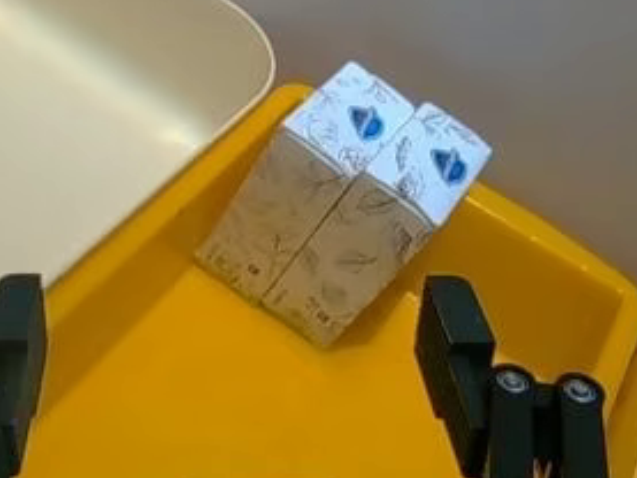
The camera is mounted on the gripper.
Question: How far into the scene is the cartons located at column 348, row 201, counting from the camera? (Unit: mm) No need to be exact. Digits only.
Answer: 354

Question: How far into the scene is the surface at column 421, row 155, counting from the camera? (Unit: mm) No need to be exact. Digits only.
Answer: 359

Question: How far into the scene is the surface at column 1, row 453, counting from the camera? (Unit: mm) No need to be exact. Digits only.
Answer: 137

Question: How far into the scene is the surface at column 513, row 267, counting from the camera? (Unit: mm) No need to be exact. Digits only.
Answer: 415

